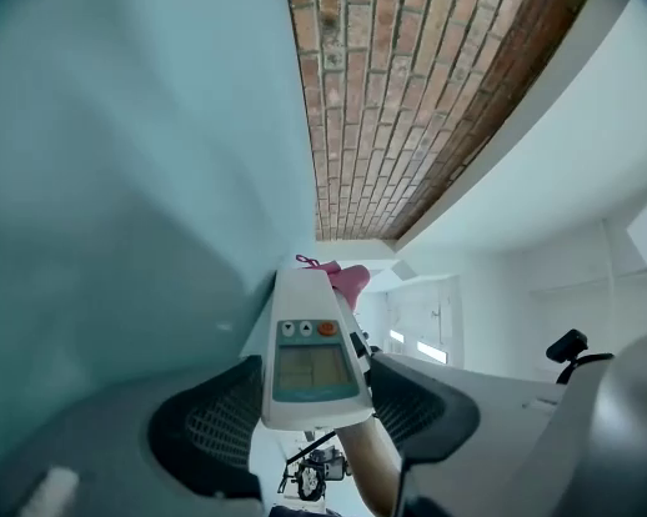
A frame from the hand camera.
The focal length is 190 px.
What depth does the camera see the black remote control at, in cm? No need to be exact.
There isn't a black remote control in this view.
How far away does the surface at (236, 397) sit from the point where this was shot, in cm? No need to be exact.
~6 cm
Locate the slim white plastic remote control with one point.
(314, 357)
